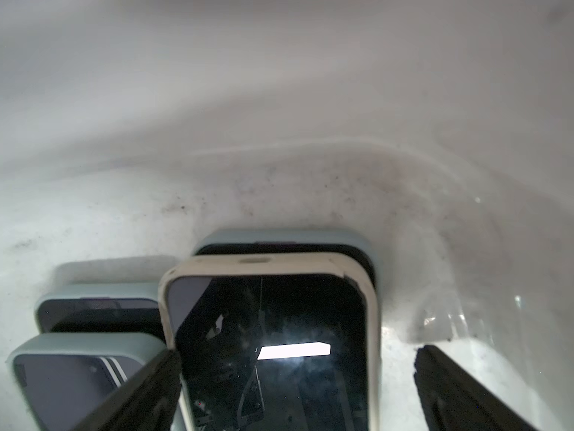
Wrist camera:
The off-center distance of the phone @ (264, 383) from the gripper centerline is 0.5 inches to the left.
